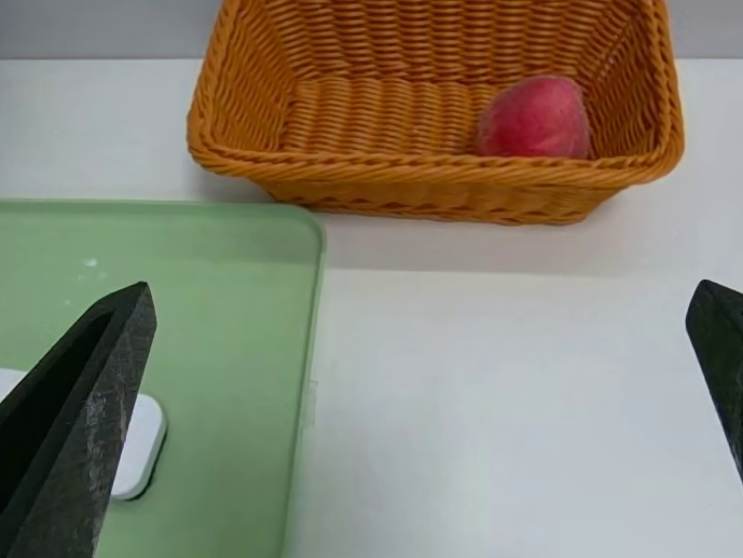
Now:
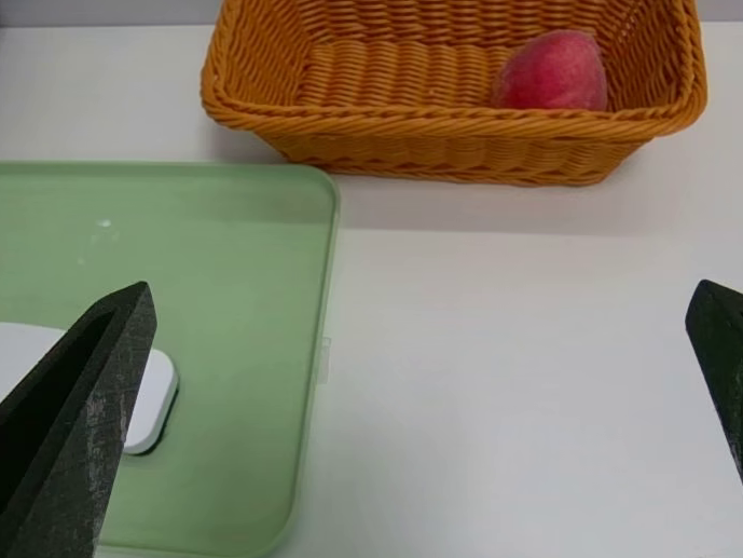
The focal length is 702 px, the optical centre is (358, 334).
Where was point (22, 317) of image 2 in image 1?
[9, 362]
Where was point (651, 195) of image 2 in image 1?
[631, 234]
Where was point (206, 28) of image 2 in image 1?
[192, 63]
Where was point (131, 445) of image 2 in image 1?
[121, 489]
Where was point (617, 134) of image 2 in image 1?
[598, 182]
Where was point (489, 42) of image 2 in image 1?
[471, 80]
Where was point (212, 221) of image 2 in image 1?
[200, 261]
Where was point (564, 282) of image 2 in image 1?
[547, 322]
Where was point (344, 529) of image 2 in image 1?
out of view
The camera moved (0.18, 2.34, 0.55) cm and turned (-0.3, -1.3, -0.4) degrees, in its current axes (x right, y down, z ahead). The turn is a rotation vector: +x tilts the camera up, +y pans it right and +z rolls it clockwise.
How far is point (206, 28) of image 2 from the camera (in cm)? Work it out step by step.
Same point in image 1: (192, 63)
Lens distortion: small
With the camera's turn undone = (192, 63) rotated by (0.3, 1.3, 0.4) degrees = (210, 59)
Parallax in y = 59 - 28 = 31 px
Pixels from centre = 59 - 334 = -275 px
Depth = (focal length × move down - pixels from centre × move ahead) / parallax = (702 × 2.34 - (-275) × 0.55) / 31 = (1642.68 - (-151.25)) / 31 = 1793.93 / 31 = 57.9 cm
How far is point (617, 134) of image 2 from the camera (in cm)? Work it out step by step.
Same point in image 1: (598, 182)
Lens distortion: small
With the camera's turn undone = (598, 182) rotated by (0.3, 1.3, 0.4) degrees = (617, 179)
Parallax in y = 179 - 134 = 45 px
Pixels from centre = 179 - 334 = -155 px
Depth = (focal length × move down - pixels from centre × move ahead) / parallax = (702 × 2.34 - (-155) × 0.55) / 45 = (1642.68 - (-85.25)) / 45 = 1727.93 / 45 = 38.4 cm
